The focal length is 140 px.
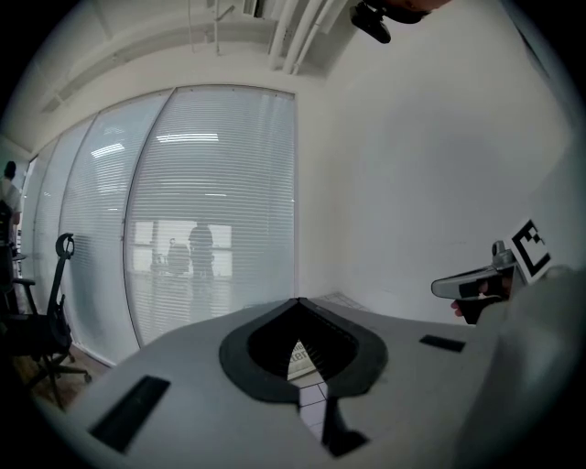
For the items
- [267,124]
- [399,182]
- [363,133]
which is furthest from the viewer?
[267,124]

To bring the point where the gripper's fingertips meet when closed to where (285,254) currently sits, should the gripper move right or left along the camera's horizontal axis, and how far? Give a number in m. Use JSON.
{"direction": "left", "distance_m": 0.060}

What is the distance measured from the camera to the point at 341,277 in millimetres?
815

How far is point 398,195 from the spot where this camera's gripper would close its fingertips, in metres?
0.597

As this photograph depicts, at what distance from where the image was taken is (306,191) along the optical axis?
0.837 m

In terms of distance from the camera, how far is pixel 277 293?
74.5 cm

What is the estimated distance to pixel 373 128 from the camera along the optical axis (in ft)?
1.866

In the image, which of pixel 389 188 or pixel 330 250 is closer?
pixel 389 188

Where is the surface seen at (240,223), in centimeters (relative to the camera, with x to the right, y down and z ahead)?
(-29.6, -4.8, 72.7)

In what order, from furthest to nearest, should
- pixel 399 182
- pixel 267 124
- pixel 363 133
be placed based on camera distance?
pixel 267 124
pixel 363 133
pixel 399 182

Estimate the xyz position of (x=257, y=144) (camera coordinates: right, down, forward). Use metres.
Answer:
(-0.235, -0.569, 0.783)

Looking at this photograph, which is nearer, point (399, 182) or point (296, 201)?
point (399, 182)

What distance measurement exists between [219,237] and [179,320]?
1.790 ft

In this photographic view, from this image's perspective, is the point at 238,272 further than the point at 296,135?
No

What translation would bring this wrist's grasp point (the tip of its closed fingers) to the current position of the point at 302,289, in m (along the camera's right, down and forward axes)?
(0.040, 0.281, 0.660)

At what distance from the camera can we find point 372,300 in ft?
1.876

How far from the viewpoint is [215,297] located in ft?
2.132

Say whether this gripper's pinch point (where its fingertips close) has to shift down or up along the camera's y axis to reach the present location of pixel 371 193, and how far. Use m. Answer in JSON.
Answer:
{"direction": "up", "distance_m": 0.247}

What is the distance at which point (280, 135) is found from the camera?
83.2 centimetres

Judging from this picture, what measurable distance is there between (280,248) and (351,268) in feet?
1.377

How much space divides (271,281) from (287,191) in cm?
53.6

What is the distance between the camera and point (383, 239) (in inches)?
21.79

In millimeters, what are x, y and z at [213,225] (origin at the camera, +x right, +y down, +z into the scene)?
(-436, -38, 685)

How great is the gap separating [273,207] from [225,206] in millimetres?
268

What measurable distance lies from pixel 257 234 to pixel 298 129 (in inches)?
31.85

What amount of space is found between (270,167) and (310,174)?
263 millimetres

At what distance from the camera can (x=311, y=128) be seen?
2.971 feet
